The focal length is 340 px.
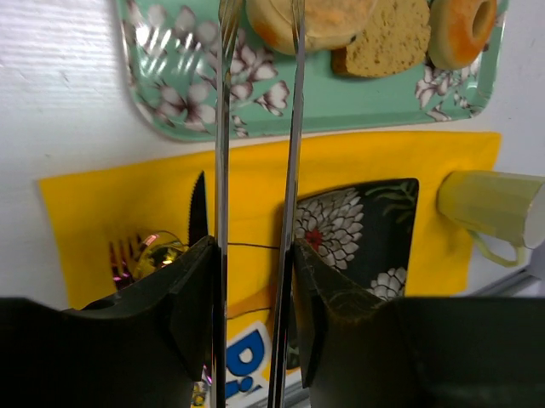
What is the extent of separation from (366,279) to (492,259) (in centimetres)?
17.5

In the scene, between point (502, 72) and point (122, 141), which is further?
point (502, 72)

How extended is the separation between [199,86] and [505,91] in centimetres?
46.2

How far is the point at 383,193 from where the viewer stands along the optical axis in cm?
36.7

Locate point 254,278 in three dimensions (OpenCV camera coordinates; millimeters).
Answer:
(-12, 69, 324)

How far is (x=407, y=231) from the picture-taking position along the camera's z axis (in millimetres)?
404

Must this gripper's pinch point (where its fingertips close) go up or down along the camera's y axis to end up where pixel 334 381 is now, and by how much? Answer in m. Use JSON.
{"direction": "down", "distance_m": 0.017}

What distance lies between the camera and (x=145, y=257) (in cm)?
23.9

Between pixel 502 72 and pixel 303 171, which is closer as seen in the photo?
pixel 303 171

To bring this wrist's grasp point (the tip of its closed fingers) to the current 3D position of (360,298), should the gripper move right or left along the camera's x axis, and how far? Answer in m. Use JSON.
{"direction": "right", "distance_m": 0.028}

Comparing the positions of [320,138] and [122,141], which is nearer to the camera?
[122,141]

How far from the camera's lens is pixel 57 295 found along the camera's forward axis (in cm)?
24.2

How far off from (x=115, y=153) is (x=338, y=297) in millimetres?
209

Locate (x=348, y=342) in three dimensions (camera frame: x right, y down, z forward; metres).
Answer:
(0.012, 0.020, 0.048)

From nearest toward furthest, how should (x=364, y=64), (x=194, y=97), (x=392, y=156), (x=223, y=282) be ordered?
(x=223, y=282) → (x=194, y=97) → (x=364, y=64) → (x=392, y=156)

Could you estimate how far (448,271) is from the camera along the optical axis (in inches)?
20.20

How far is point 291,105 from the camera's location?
299 millimetres

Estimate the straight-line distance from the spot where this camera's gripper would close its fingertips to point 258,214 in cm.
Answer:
15.7

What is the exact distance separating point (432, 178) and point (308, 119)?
21.2cm

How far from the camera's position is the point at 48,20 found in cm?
20.1

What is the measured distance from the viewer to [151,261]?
243 mm

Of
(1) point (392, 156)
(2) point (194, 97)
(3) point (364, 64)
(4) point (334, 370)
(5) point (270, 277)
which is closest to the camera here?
(4) point (334, 370)

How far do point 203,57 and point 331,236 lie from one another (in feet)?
0.702

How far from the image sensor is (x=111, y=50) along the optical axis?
22.1cm

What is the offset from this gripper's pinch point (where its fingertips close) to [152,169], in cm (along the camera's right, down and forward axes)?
(-8.0, -4.5, 10.0)

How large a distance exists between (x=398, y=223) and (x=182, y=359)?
0.360 meters

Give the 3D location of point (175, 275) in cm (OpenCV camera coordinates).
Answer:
(-2.6, 2.0, 9.8)
